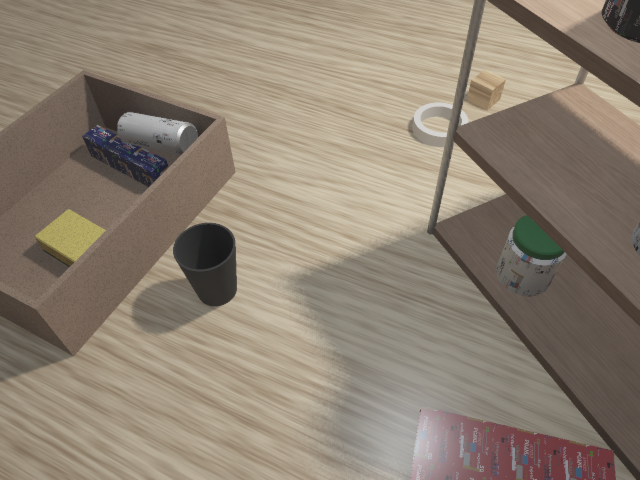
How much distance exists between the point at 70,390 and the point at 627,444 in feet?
2.26

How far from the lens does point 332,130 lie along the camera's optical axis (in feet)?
3.35

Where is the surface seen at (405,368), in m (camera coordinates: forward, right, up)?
(0.714, 0.113, -0.169)

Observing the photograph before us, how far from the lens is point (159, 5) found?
4.381 feet

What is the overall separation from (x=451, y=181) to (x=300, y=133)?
0.966ft

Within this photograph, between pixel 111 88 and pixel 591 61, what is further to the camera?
pixel 111 88

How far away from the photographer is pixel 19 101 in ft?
3.61

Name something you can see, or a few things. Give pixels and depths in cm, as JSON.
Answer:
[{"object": "sponge", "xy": [68, 237], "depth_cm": 81.8}, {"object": "jar", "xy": [528, 259], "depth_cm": 70.1}]

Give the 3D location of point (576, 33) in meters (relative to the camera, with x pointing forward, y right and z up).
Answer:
(0.485, 0.230, 0.185)

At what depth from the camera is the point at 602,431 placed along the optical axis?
2.120ft

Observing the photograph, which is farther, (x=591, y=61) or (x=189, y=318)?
(x=189, y=318)

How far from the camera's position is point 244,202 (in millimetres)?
910

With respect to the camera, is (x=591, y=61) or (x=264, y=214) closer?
(x=591, y=61)

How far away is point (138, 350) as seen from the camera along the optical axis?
0.74 m

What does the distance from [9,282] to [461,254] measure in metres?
0.68

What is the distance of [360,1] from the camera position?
1.33m

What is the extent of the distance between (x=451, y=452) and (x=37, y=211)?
2.433ft

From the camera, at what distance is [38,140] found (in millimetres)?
912
